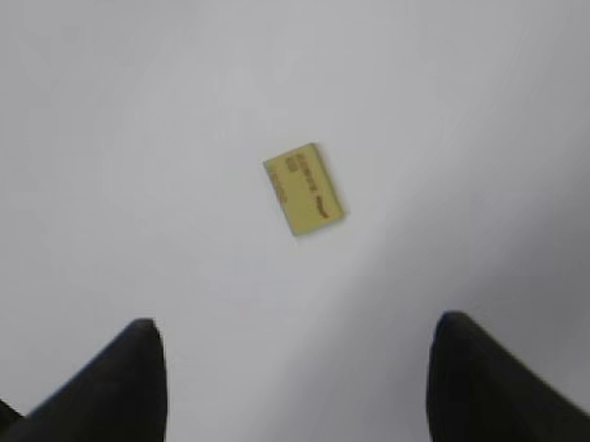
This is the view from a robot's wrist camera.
<question>How far does the camera sit from the eraser at (302, 188) (centimetres)? Tell me briefly.</question>
<answer>Looks like 24.1 centimetres.</answer>
<question>Am I right that the spot at pixel (122, 289) is closer to the camera than the spot at pixel (75, 433), or not?</question>
<answer>no</answer>
<question>Judging from the image, how far is the eraser at (302, 188) from the spot at pixel (266, 328) (centimetres)? Tell me briefly.</question>
<answer>Just about 6.1 centimetres.</answer>
<question>Based on this photo, what's the distance between the spot at pixel (75, 433) and the spot at pixel (415, 92) (centimetres)? Tell me briefly.</question>
<answer>About 19.2 centimetres.</answer>
<question>Distance of the spot at pixel (340, 16) relative to the spot at pixel (221, 101) (centimetres)? Tell me briefly.</question>
<answer>Approximately 5.5 centimetres.</answer>
<question>Report the depth value at the spot at pixel (221, 101). I need it in centimetres. Tell me briefly.</question>
<answer>Somewhere near 25.1 centimetres.</answer>
<question>Give me the depth of the spot at pixel (266, 328). I need it in centimetres. Tell me briefly.</question>
<answer>The spot at pixel (266, 328) sits about 25.9 centimetres away.</answer>
<question>Tell me the distance from the camera to the spot at pixel (415, 92). I need it in centimetres. Tell me briefly.</question>
<answer>24.2 centimetres or so.</answer>
